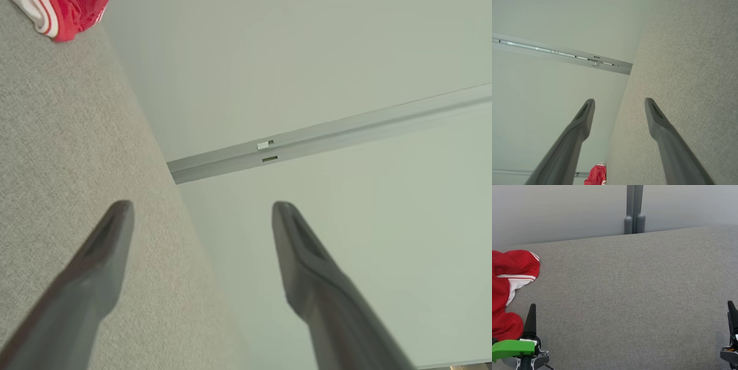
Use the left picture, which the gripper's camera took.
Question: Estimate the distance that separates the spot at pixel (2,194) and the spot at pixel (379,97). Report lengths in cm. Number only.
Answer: 71

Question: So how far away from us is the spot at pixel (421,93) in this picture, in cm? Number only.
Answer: 74

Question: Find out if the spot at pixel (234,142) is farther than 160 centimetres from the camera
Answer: no

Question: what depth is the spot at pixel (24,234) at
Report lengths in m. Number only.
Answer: 0.18

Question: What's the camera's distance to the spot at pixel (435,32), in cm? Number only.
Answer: 67

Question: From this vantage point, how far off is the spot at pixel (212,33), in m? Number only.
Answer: 0.65

